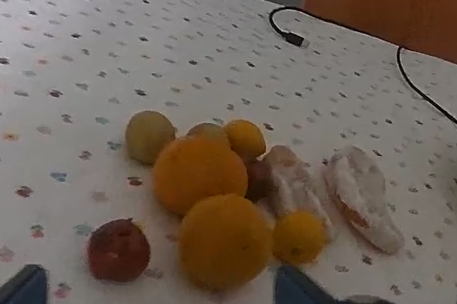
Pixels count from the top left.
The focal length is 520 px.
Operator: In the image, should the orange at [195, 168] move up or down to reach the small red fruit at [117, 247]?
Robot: down
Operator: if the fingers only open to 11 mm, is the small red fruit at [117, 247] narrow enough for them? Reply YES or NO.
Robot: NO
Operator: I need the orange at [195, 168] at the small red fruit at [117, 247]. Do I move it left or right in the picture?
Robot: left
